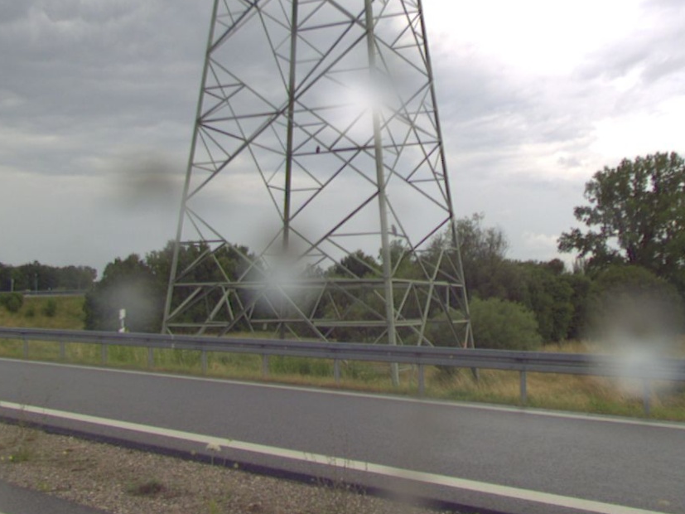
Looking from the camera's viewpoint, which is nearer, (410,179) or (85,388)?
(85,388)

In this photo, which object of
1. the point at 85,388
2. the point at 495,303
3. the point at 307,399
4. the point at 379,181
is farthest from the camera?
the point at 495,303

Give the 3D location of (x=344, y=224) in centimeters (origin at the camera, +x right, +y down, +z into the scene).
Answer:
(8, -115, 2999)

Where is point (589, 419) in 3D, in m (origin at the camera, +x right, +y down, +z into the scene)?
(3.21, 2.06, 10.70)

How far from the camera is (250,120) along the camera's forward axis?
107 feet

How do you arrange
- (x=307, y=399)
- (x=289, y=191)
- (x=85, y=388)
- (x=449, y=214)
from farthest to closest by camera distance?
1. (x=289, y=191)
2. (x=449, y=214)
3. (x=85, y=388)
4. (x=307, y=399)

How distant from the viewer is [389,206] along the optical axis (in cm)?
3011

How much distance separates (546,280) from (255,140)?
5278 cm

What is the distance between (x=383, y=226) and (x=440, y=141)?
9.51 meters

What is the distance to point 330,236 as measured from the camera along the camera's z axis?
30.2m

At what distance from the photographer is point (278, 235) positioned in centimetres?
4038

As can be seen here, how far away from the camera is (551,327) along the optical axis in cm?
7444

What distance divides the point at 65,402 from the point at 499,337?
4379 cm

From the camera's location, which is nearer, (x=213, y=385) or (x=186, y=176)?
(x=213, y=385)

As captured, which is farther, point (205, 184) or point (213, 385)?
point (205, 184)

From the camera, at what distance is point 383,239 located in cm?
2923

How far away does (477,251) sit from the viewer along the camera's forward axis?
61232 mm

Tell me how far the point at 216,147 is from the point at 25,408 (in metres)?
22.7

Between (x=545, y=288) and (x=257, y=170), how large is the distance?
47582mm

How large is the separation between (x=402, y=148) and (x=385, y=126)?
1591 millimetres

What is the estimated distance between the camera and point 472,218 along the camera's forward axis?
6271cm

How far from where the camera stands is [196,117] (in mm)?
33525

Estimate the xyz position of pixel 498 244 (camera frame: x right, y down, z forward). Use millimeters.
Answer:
(11483, -957, 60869)
